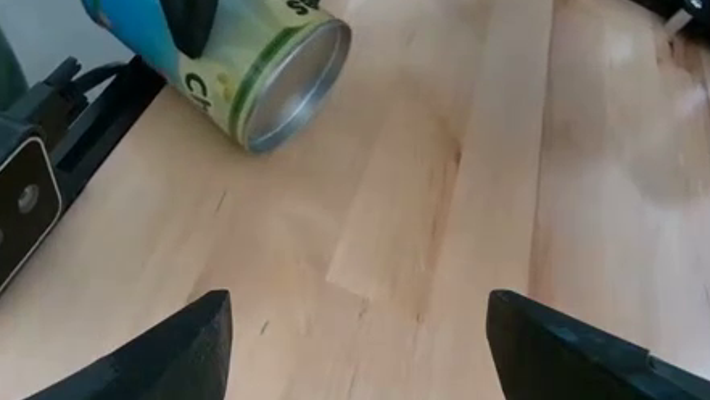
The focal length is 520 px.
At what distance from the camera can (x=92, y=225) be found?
0.635 ft

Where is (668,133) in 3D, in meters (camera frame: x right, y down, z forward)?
(0.213, -0.045, 0.373)

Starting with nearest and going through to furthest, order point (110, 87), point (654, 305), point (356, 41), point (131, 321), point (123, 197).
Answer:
1. point (131, 321)
2. point (123, 197)
3. point (110, 87)
4. point (654, 305)
5. point (356, 41)

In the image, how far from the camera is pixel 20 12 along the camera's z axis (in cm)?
125.0

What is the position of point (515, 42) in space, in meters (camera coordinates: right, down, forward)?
(0.109, -0.107, 0.369)

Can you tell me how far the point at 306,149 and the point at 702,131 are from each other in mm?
304

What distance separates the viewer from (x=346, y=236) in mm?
232

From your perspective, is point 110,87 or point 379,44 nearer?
point 110,87

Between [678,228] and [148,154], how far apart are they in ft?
0.974

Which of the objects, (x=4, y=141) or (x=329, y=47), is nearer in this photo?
(x=4, y=141)

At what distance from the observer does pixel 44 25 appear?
1.252 meters

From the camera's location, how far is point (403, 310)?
0.727 feet

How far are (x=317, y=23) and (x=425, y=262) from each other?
113 mm

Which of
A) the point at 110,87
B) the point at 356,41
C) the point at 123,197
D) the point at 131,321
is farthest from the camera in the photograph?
the point at 356,41

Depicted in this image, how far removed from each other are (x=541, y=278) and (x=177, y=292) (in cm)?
17.1

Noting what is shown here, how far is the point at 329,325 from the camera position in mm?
206

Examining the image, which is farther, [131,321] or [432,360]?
[432,360]

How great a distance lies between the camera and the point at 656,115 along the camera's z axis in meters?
0.379

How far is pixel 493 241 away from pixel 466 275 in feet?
0.091

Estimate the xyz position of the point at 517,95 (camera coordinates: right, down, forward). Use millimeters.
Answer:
(100, -64, 335)

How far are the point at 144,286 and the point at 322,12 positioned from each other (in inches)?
4.89

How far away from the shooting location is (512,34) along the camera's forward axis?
14.71 inches

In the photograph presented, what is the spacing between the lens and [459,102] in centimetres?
31.2
